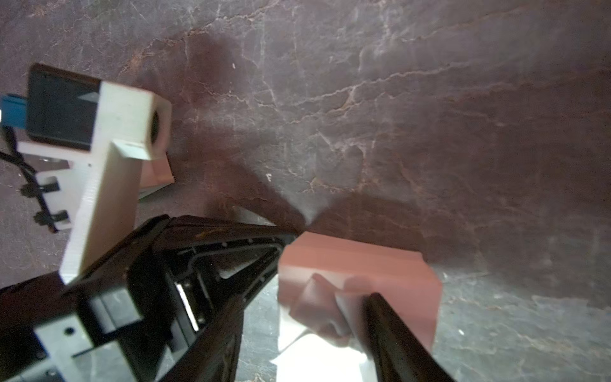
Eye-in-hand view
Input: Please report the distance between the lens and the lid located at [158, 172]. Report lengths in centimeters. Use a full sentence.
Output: The lid located at [158, 172] is at a depth of 17.7 cm.
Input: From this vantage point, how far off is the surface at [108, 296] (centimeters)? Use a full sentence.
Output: The surface at [108, 296] appears at a camera distance of 8.0 cm.
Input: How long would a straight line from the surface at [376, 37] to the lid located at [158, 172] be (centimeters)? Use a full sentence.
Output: The Euclidean distance from the surface at [376, 37] to the lid located at [158, 172] measures 18.3 cm.
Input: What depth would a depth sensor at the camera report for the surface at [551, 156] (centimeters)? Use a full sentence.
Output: The distance between the lens and the surface at [551, 156] is 10.1 cm.
